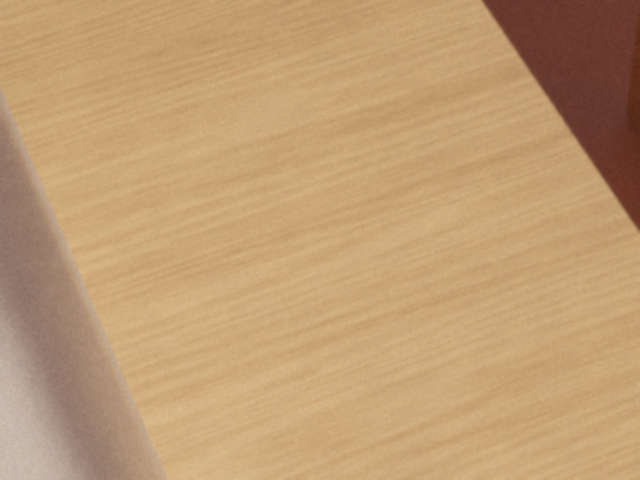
Query: dist pixel (256, 175) to pixel (50, 190)? [mm]
Result: 106 mm
Query: distance from pixel (622, 122) to pixel (22, 406)? [mm]
Result: 1604 mm
Query: camera to pixel (134, 410) distance pls
[mm]
Result: 728 mm
